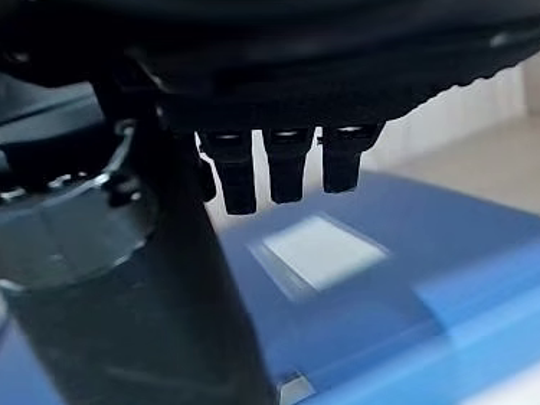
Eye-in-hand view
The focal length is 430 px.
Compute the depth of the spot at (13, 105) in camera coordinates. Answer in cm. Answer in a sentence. In camera coordinates, the spot at (13, 105) has a depth of 5.7 centimeters.
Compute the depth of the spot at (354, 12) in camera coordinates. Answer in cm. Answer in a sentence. In camera coordinates, the spot at (354, 12) has a depth of 4.8 centimeters.
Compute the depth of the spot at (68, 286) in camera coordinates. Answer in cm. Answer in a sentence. In camera coordinates, the spot at (68, 286) has a depth of 5.5 centimeters.
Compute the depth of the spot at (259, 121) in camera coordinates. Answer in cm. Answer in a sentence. In camera coordinates, the spot at (259, 121) has a depth of 7.1 centimeters.
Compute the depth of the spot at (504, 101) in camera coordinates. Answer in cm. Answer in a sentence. In camera coordinates, the spot at (504, 101) has a depth of 46.3 centimeters.
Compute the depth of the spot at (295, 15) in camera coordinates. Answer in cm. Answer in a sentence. In camera coordinates, the spot at (295, 15) has a depth of 4.8 centimeters.
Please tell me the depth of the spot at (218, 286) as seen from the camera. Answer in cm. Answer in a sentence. From the lens, the spot at (218, 286) is about 6.9 centimeters away.
